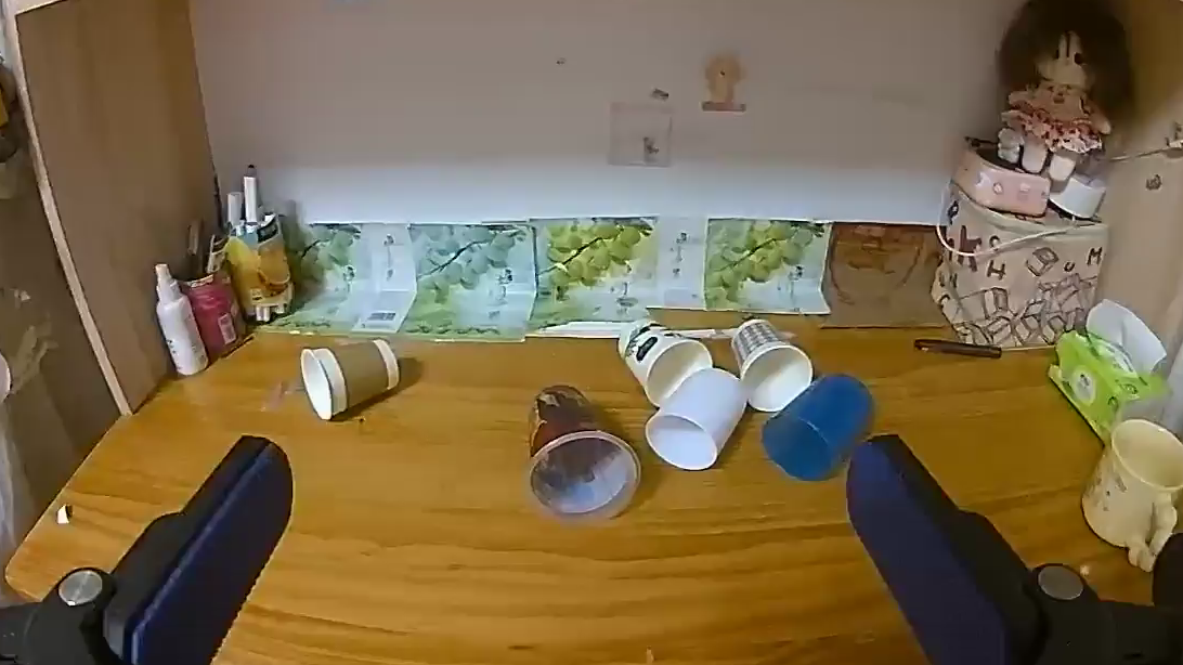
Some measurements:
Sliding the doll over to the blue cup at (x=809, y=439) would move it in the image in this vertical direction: down.
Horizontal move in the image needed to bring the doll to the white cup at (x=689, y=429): left.
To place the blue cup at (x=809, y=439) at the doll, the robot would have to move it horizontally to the right in the image.
